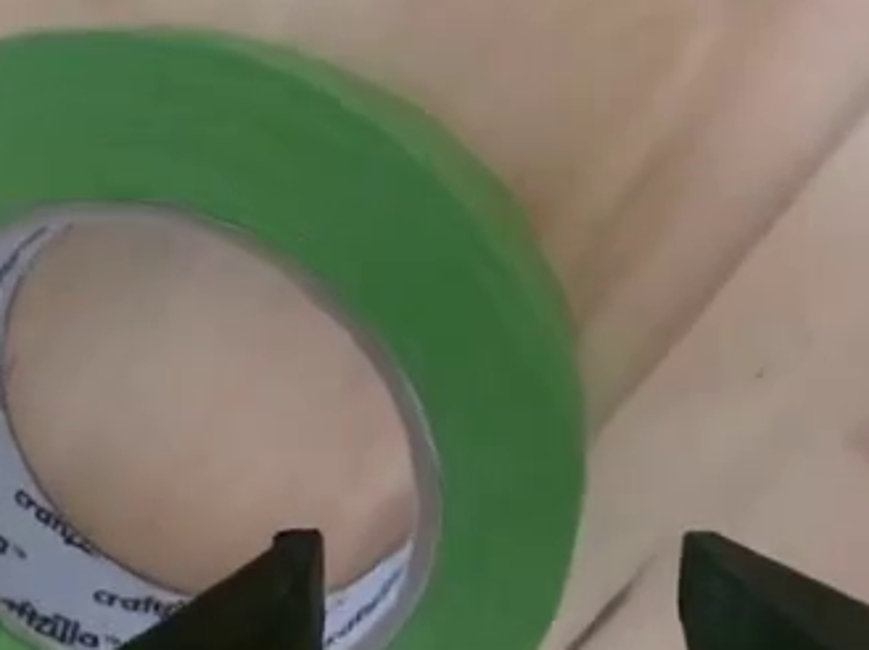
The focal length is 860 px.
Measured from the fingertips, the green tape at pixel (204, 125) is 0.07 m away.
